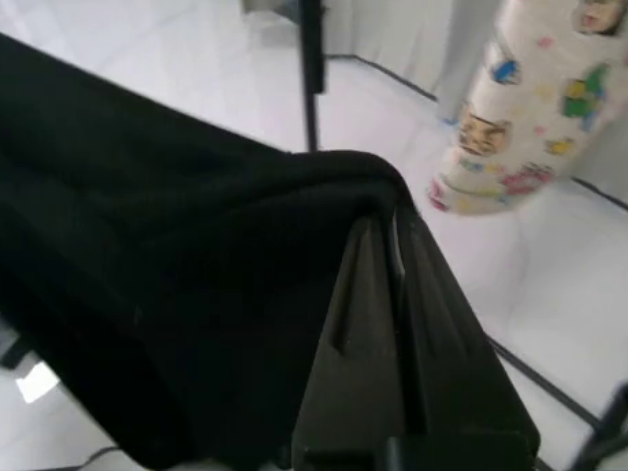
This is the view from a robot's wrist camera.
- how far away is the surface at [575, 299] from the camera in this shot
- 0.96 meters
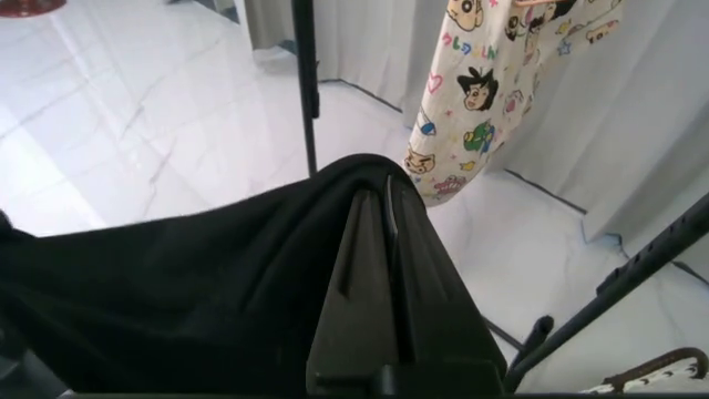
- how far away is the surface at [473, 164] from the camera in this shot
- 0.48 meters
